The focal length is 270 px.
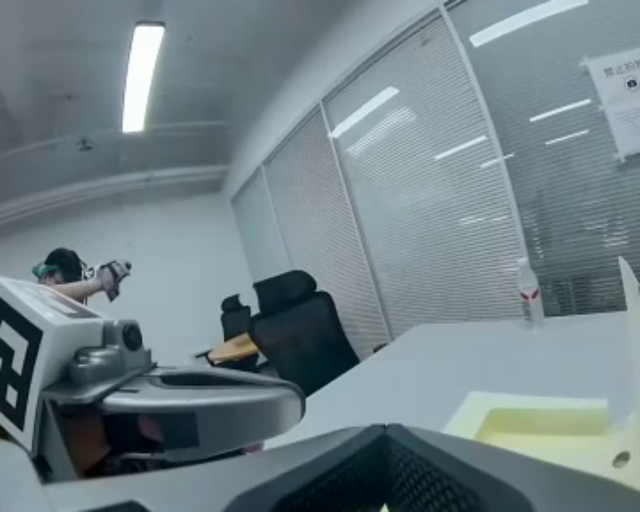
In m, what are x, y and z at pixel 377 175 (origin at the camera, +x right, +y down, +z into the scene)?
(0.378, -0.562, 1.824)

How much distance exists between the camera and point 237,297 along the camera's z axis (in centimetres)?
339.6

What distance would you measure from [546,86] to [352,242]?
1607mm

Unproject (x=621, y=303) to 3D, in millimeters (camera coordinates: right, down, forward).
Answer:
(1347, 158, 738)

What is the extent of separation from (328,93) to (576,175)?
5.931ft

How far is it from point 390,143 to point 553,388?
5.458 ft

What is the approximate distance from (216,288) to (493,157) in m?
3.559

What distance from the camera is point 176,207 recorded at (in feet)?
12.319

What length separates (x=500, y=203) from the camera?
1.176 metres

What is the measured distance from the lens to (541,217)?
102.0 cm

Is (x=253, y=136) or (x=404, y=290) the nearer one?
(x=404, y=290)

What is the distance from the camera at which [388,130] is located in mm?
1686

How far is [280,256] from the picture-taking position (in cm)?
314.1

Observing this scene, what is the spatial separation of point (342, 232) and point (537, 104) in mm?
1588

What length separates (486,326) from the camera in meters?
0.804

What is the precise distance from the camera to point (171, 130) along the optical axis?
317.1 cm

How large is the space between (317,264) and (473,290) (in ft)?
4.929

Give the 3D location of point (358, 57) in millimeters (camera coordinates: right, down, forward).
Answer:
(202, -1430, 1773)

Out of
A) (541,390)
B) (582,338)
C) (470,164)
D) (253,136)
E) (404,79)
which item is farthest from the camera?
(253,136)

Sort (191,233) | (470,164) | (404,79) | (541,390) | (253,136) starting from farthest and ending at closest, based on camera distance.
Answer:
1. (191,233)
2. (253,136)
3. (404,79)
4. (470,164)
5. (541,390)

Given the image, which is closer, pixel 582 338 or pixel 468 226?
pixel 582 338

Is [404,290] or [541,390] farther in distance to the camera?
[404,290]

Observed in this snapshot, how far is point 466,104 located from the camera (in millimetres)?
1233
